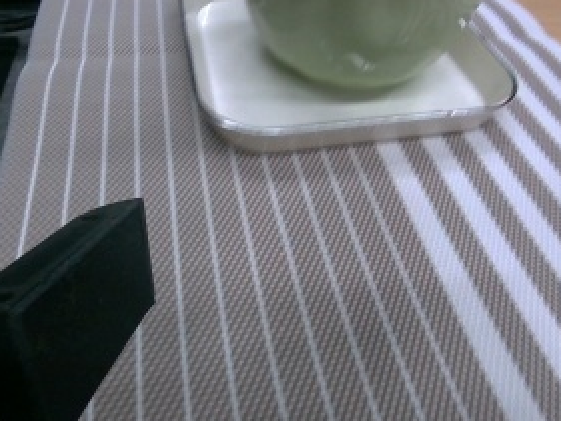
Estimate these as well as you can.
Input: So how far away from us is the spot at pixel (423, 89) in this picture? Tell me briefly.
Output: About 22 centimeters.
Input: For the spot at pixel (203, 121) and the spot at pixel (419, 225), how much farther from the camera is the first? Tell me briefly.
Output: The spot at pixel (203, 121) is farther by 3 centimeters.
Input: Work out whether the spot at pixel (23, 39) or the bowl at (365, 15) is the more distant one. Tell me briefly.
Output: It would be the spot at pixel (23, 39).
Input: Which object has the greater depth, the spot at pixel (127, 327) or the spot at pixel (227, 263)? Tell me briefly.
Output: The spot at pixel (227, 263), I'd say.
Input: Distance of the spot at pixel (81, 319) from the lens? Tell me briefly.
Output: Approximately 7 centimeters.
